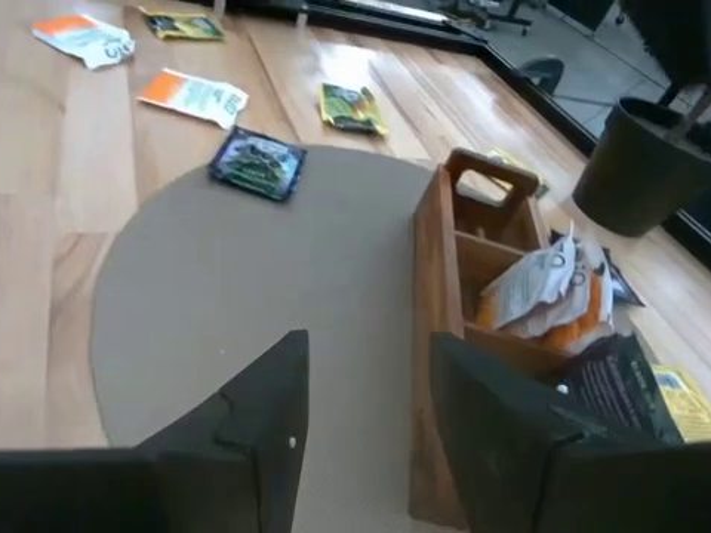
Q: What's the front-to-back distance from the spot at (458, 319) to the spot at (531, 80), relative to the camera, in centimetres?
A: It's 45.7 centimetres farther away.
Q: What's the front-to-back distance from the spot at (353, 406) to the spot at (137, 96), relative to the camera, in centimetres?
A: It's 14.4 centimetres farther away.
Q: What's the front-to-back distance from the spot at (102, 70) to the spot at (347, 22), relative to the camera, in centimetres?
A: It's 26.5 centimetres farther away.
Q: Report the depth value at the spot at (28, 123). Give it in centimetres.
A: I'd estimate 32.6 centimetres.
